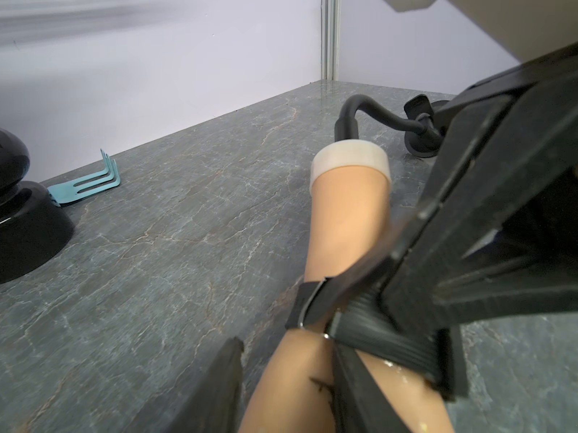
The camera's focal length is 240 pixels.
- depth of the surface at 126,413: 13.5 centimetres.
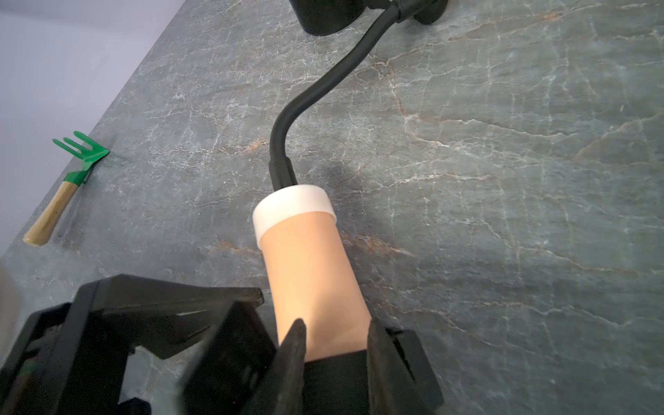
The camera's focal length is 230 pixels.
- depth of the surface at 356,224: 17.1 centimetres.
